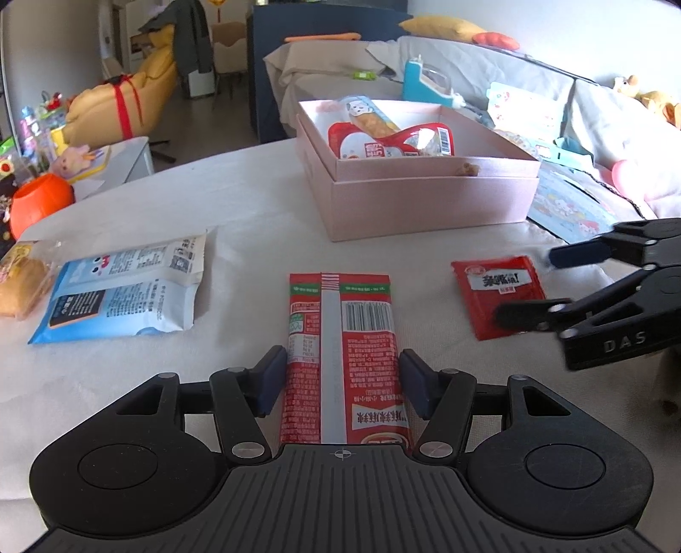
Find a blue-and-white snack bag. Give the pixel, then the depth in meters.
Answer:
(123, 289), 0.169 meters

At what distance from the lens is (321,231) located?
245 mm

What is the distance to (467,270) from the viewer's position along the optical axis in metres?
0.197

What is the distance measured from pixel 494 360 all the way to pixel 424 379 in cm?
8.4

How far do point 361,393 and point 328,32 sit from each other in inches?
74.69

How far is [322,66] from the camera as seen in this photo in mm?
1322

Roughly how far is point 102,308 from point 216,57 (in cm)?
304.8

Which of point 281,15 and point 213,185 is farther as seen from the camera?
point 281,15

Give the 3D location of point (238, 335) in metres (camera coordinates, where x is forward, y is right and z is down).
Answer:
(0.170, -0.058, 0.030)

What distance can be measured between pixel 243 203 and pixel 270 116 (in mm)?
1679

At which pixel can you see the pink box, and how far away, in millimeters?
(426, 200), 230 millimeters

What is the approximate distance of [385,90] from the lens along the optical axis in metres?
1.085

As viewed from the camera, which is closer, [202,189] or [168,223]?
[168,223]

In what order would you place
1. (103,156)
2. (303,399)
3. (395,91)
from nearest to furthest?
(303,399)
(103,156)
(395,91)

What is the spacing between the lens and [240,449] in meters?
0.061

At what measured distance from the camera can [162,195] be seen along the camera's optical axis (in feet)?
0.944

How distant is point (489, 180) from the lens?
23.1cm

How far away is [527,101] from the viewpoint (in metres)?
0.765

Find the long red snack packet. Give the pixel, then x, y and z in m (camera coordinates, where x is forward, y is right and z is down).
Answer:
[340, 353], at (0.154, -0.001, 0.036)

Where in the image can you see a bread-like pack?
(21, 280)

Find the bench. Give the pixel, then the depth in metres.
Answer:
[238, 203], 0.274 metres

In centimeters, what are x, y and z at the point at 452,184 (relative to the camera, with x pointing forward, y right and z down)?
(22.6, 8.4, -7.4)
